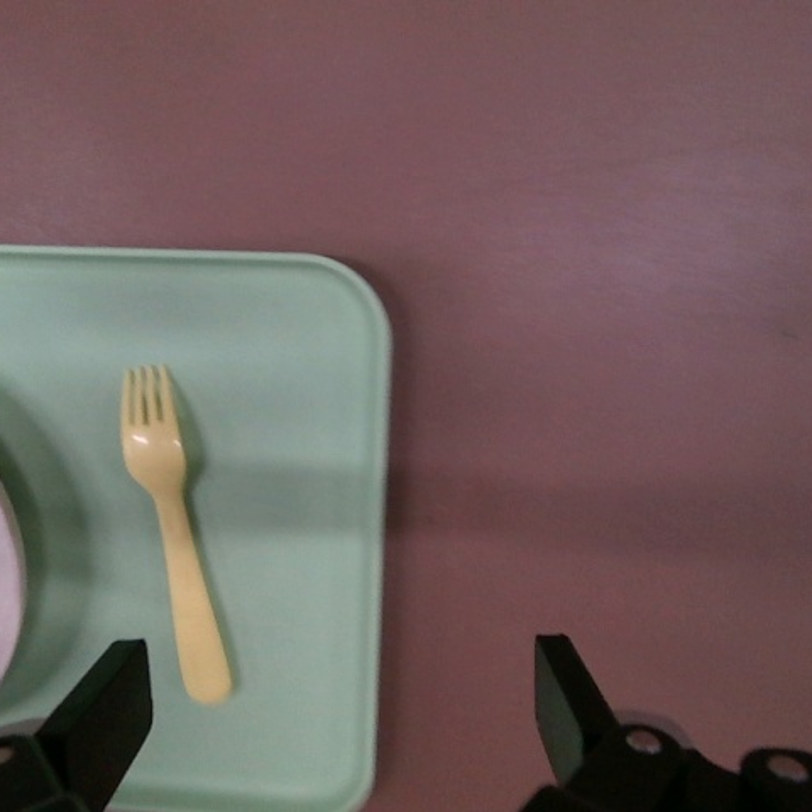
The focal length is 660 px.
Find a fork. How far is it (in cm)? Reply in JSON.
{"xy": [154, 457], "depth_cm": 27.9}
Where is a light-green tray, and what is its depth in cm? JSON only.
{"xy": [19, 337], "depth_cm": 27.6}
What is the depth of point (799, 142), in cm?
24.2
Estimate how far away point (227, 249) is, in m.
0.27
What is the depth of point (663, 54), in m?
0.24
